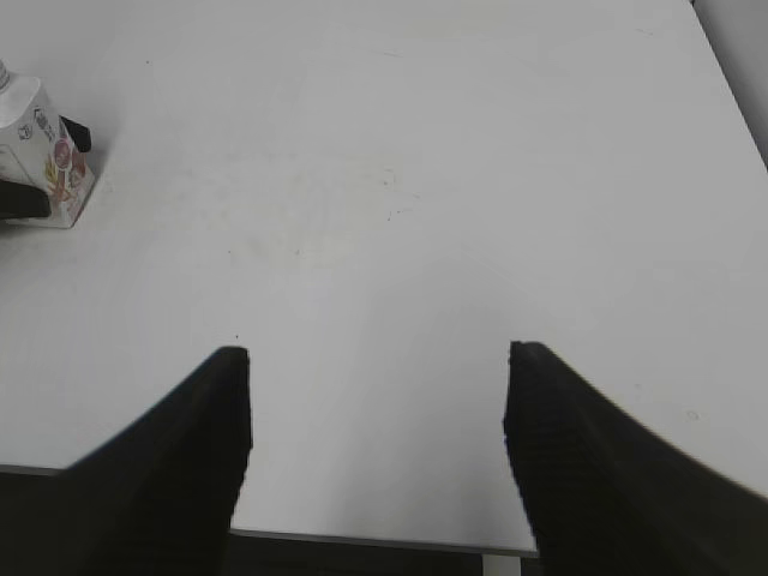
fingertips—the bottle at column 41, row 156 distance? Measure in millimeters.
379 millimeters.
